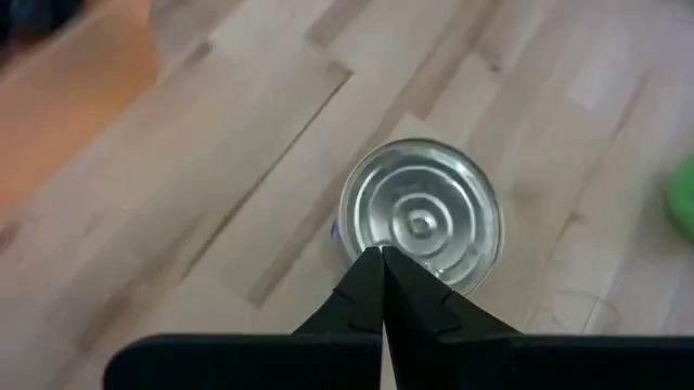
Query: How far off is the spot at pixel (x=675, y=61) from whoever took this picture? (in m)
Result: ~0.291 meters
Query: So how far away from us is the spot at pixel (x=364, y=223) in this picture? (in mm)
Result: ~165 millimeters
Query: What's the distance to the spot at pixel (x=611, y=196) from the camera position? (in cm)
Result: ~24.8 centimeters
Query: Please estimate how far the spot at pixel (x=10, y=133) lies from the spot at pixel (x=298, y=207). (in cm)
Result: ~13.4 centimeters
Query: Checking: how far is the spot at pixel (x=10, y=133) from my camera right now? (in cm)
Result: ~15.0 centimeters
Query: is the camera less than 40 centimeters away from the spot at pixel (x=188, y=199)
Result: yep
